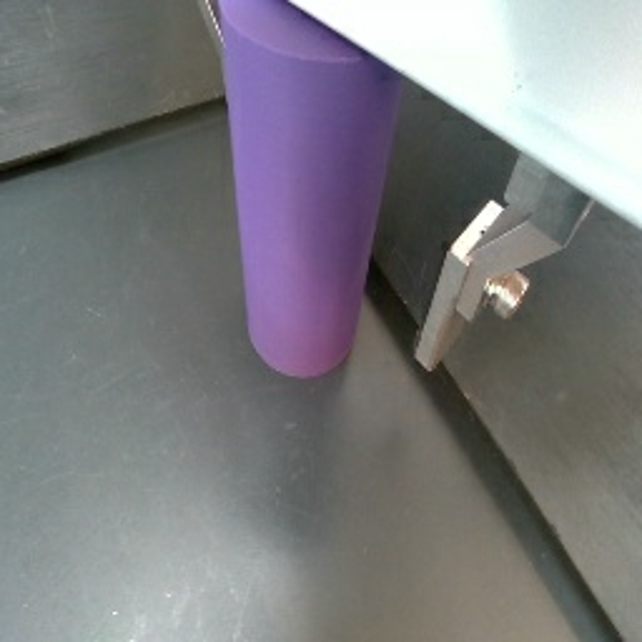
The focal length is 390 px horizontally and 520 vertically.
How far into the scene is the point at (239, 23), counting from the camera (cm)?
around 8.9 cm

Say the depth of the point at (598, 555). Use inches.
around 4.8 in

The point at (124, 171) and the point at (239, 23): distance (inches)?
around 6.1 in

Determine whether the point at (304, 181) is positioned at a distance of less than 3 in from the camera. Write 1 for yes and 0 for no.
0

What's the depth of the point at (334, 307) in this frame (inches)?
around 5.5 in

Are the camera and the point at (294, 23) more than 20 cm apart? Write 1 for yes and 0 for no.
0

